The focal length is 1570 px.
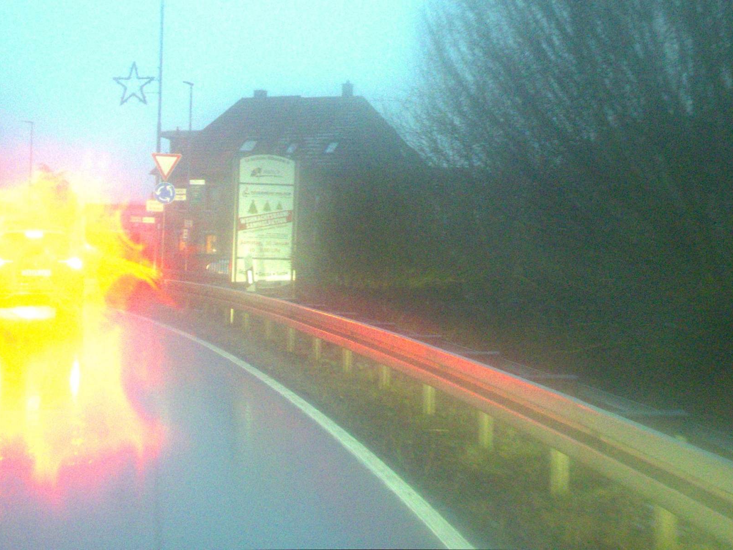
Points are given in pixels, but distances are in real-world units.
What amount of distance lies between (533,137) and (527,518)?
705cm

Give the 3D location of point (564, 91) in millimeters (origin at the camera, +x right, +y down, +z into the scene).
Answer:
(2142, -1968, 16970)

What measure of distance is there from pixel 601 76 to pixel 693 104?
1.58 meters

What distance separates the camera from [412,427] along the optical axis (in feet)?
42.9

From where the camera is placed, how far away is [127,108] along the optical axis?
41998 mm

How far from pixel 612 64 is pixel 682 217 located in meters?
2.38

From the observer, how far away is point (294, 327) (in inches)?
903

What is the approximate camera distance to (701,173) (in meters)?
15.1

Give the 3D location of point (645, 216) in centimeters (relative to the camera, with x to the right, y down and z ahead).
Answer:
(254, -53, 1430)

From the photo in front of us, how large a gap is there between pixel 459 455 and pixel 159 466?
3184 centimetres

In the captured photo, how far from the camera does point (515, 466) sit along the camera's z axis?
35.6 ft

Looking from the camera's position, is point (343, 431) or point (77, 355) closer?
point (343, 431)

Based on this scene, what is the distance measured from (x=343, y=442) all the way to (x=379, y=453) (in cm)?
116

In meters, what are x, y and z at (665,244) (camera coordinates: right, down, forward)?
(2.91, -0.30, 15.24)

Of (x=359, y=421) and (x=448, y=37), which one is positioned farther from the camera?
(x=448, y=37)

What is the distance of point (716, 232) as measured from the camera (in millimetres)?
14743

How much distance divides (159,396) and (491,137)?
94.6ft

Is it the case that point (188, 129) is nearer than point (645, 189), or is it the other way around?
point (645, 189)

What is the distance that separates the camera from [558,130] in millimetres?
14570

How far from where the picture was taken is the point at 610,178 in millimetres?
14367

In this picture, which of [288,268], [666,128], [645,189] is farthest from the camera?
[288,268]

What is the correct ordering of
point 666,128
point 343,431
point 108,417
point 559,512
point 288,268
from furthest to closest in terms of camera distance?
point 108,417 → point 288,268 → point 666,128 → point 343,431 → point 559,512

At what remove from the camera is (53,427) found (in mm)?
28174
